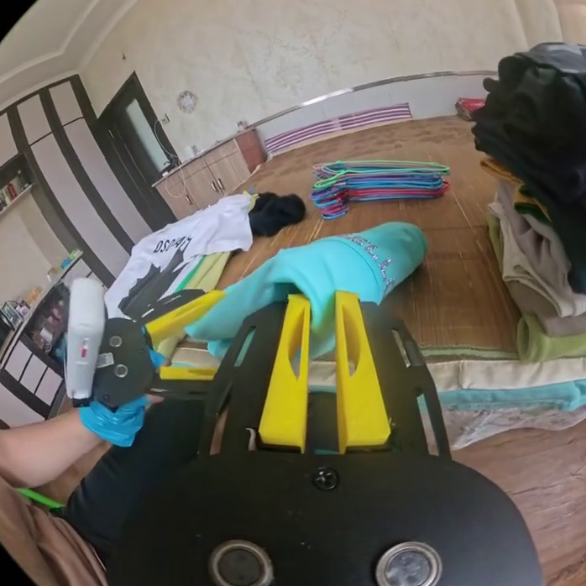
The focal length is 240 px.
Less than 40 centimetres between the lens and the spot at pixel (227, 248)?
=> no
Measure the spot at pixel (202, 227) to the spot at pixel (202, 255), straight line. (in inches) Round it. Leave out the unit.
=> 5
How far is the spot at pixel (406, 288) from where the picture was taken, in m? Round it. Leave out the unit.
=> 0.39
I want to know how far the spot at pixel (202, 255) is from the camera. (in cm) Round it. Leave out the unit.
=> 70
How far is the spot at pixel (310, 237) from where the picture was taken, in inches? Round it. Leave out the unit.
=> 26
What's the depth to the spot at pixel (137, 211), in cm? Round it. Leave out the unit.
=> 316
